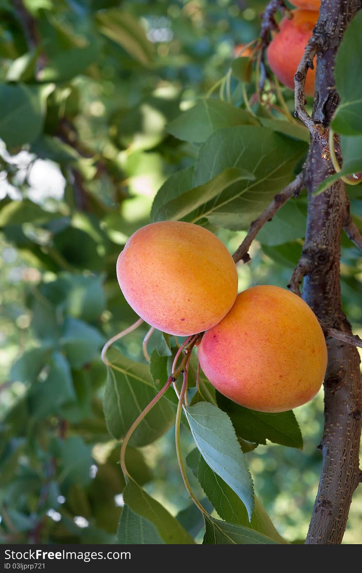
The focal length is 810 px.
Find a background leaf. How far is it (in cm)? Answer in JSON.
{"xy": [251, 157], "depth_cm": 35.6}
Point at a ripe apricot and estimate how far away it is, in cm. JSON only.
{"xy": [266, 351], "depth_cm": 29.6}
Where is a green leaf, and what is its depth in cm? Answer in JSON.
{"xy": [220, 448], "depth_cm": 29.9}
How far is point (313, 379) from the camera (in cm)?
30.0
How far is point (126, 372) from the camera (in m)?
0.382
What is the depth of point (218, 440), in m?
0.299
